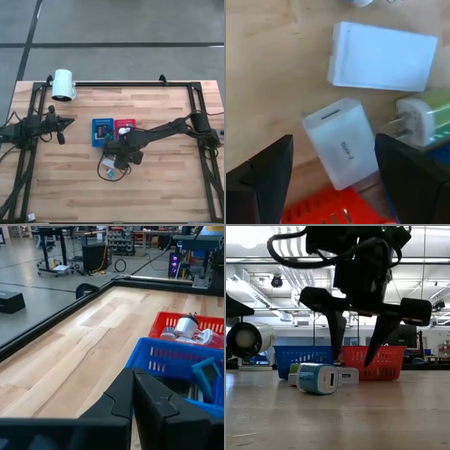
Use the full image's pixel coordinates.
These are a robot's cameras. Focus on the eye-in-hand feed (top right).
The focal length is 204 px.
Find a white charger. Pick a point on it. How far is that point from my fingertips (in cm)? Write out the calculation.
Where the fingertips would meet: at (338, 144), depth: about 10.9 cm
White charger: at (343, 149), depth: about 12.3 cm
Forward = object depth - fingertip depth = 12.3 - 10.9 = 1.4 cm
Right of the fingertips: about 0.4 cm
Down from the fingertips: about 0.5 cm
Total distance = sqrt(forward^2 + right^2 + down^2) = sqrt(1.4^2 + 0.4^2 + 0.5^2) = 1.5 cm
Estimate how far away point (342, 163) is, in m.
0.126
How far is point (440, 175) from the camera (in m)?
0.064
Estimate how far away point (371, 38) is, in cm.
11.5
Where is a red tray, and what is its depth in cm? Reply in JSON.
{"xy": [330, 208], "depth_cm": 13.5}
